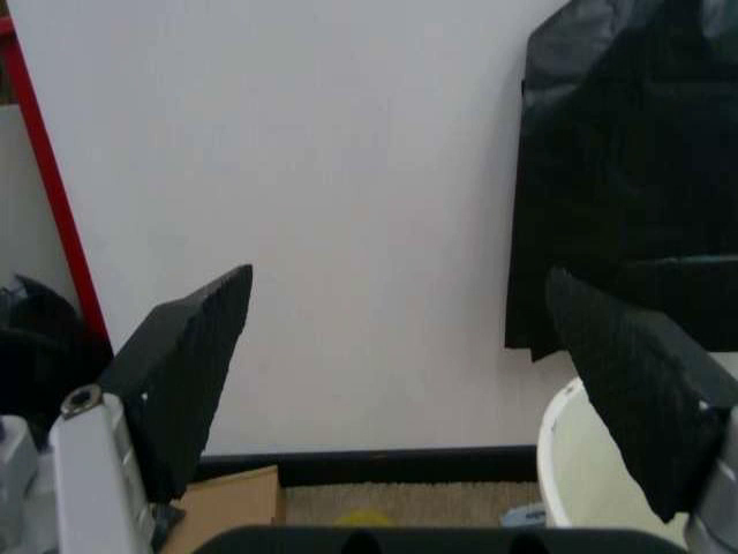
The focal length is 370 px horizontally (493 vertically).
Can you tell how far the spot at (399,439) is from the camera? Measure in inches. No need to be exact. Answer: 24 in
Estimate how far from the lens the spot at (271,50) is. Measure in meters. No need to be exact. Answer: 0.44 m
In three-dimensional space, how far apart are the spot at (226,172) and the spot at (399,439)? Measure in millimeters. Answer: 401 mm
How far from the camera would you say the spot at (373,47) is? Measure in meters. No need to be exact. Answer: 0.44 m
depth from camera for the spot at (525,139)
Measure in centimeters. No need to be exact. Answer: 42 cm
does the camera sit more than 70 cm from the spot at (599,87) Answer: no
